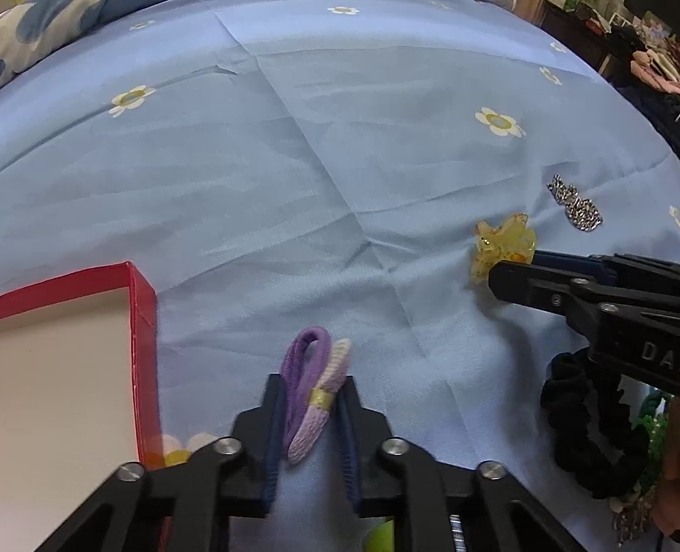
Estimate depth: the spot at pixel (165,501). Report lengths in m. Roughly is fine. 0.06
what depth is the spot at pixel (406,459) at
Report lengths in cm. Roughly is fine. 7
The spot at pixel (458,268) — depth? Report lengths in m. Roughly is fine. 0.16
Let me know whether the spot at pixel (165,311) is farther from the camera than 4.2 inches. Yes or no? yes
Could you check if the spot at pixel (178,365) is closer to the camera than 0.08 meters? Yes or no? no
